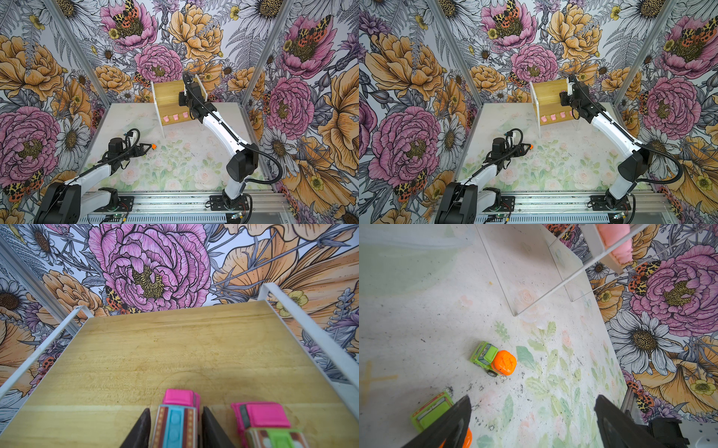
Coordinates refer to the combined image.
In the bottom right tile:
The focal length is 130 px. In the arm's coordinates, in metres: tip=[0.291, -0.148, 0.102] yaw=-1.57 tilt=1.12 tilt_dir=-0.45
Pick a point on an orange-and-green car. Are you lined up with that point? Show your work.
Orange-and-green car: pixel (493, 359)
Going straight down, the gripper lands at: (481, 403)
Gap right in the picture ≈ -0.007 m, ignoring height (the point only appears right of the landing spot because of the viewpoint)
Gap up in the picture ≈ 0.043 m
Picture right, in the arm's axes = (cos(yaw), sin(yaw)) = (cos(-1.57), sin(-1.57)) = (0.001, -1.000)
Picture up, in the arm's axes = (-sin(yaw), cos(yaw)) = (1.000, 0.001)
Move = gap right × picture right + gap up × picture up = -0.007 × (0.001, -1.000) + 0.043 × (1.000, 0.001) = (0.043, 0.007) m
Goal = tip + move = (0.291, -0.148) + (0.043, 0.007) = (0.334, -0.141) m
Length of the move = √(0.043² + 0.007²) = 0.044 m
Lined up (within 0.02 m)? 0.044 ≥ 0.02, so no
